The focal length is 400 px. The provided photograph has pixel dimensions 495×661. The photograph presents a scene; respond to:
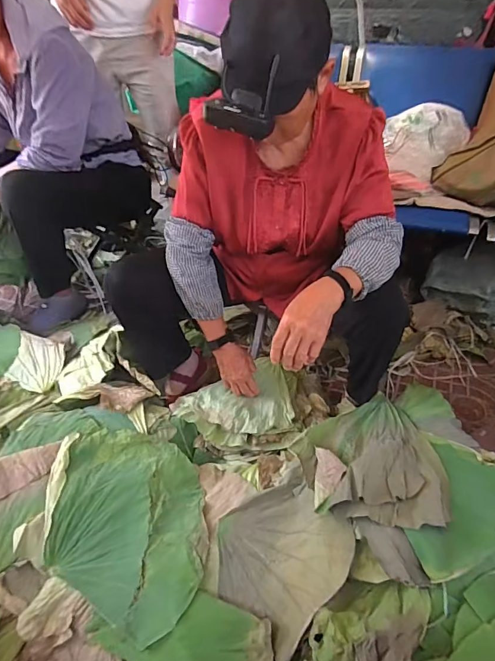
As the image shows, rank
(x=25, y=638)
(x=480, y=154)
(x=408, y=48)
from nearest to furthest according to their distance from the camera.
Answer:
(x=25, y=638), (x=480, y=154), (x=408, y=48)

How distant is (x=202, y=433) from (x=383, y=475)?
438mm

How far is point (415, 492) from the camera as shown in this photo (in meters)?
0.68

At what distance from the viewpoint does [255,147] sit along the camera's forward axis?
80.2cm

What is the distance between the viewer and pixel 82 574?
782mm

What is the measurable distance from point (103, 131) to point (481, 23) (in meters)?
1.37

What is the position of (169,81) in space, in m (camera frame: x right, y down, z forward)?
(-0.262, -0.885, 1.522)

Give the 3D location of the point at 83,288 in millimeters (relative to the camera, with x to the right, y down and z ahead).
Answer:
(-602, -150, 1610)

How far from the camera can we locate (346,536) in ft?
2.18

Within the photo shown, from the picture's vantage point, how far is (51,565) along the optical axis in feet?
2.62

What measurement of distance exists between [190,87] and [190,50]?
0.13 meters

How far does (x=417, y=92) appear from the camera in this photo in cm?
145.2

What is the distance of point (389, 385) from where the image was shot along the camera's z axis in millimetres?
1168

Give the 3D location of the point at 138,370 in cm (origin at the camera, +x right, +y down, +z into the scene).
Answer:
(-26.7, 10.8, 106.6)

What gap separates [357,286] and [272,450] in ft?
1.41

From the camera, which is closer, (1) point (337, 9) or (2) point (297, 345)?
(2) point (297, 345)

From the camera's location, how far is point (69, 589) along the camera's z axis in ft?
2.50

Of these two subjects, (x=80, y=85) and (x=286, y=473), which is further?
(x=80, y=85)

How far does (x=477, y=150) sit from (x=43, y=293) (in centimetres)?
144.9

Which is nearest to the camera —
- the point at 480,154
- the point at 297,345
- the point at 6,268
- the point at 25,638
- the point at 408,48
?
the point at 297,345

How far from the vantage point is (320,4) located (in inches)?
23.42

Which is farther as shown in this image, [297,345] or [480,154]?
[480,154]

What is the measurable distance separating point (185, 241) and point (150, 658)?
29.76 inches
